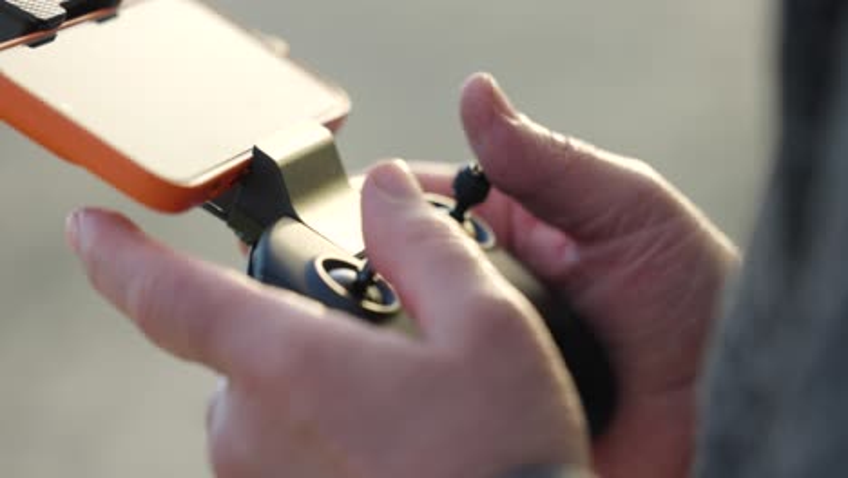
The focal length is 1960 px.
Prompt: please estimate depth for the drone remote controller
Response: Approx. 22.8 inches

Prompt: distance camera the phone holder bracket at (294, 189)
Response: Approx. 23.5 inches

